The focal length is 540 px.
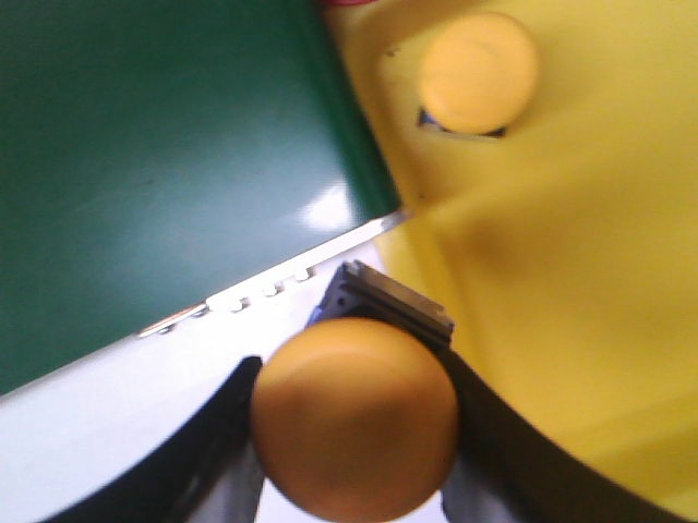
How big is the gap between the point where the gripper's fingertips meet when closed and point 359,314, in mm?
18

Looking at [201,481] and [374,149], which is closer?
[201,481]

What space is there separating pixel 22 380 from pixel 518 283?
214 mm

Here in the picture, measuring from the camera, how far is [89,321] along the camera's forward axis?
8.17 inches

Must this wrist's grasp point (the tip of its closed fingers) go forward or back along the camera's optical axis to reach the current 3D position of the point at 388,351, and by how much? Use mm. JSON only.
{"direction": "back", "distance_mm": 24}

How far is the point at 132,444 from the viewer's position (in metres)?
0.289

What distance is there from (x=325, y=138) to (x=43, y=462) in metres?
0.249

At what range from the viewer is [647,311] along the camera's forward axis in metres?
0.242

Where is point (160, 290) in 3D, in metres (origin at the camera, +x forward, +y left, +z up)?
(0.202, 0.069, -0.016)

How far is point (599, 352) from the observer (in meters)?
0.247

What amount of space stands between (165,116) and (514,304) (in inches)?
6.73

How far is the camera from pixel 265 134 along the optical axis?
0.629ft

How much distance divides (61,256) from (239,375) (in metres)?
0.139

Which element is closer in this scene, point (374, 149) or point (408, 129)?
point (374, 149)

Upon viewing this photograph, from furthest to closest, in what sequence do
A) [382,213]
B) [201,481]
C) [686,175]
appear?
[686,175], [382,213], [201,481]

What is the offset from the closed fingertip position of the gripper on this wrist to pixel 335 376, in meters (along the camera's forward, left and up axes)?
(-0.026, 0.005, 0.010)

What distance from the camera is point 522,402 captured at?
0.835ft

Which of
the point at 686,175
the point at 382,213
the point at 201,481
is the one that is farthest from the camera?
the point at 686,175

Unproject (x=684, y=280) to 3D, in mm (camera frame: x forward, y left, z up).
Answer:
(239, -149, -14)

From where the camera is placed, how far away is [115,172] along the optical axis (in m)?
0.201

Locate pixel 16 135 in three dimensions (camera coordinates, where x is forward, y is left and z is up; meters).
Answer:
(0.204, 0.124, 0.043)

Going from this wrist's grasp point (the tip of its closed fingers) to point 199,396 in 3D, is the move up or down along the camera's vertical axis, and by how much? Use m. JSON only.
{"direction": "down", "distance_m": 0.045}

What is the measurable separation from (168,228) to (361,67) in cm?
10.8

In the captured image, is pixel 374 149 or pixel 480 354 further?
pixel 480 354

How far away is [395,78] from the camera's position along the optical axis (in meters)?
0.249

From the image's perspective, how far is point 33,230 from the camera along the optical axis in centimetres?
20.7

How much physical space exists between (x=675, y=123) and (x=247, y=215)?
0.187 m
